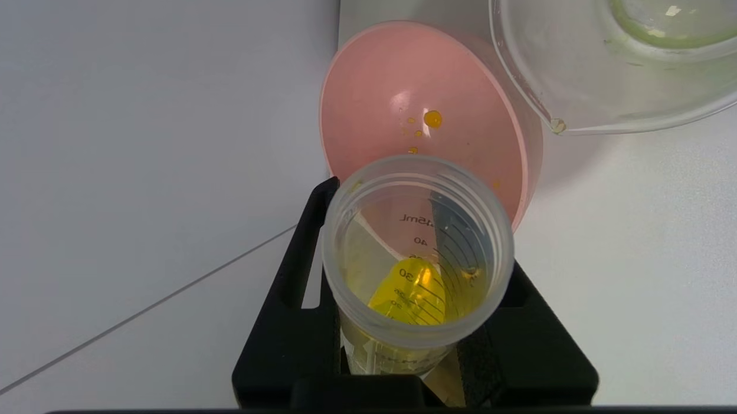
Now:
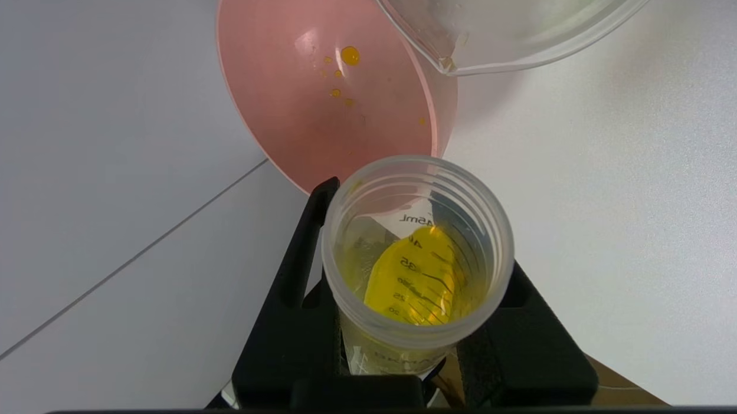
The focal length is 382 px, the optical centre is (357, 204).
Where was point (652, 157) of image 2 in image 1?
out of view
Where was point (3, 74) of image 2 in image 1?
[146, 99]
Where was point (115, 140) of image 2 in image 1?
[209, 167]
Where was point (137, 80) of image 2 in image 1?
[240, 118]
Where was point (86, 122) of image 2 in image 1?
[192, 148]
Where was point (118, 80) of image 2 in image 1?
[226, 116]
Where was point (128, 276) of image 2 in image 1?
[185, 297]
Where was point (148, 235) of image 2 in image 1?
[212, 260]
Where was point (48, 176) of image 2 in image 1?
[150, 189]
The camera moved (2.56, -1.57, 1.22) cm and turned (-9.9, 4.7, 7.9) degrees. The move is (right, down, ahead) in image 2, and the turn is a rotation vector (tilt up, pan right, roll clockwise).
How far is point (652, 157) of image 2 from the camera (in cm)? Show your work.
Match in image 1: out of view, so can't triangulate
Depth by eye ≈ 19.6 cm
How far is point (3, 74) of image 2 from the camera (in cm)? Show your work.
Match in image 1: (146, 99)
Lens distortion: small
With the camera's turn undone = (146, 99) rotated by (9.9, -4.7, -7.9) degrees = (69, 53)
Disparity in x = 69 − 3 = 66 px
Pixels from centre = 69 − 357 = -288 px
Depth = (focal length × move right − pixels from centre × move ahead) ÷ disparity = (382 × 2.56 − (-288) × 1.22) ÷ 66 = (977.92 − (-351.36)) ÷ 66 = 1329.28 ÷ 66 = 20.1 cm
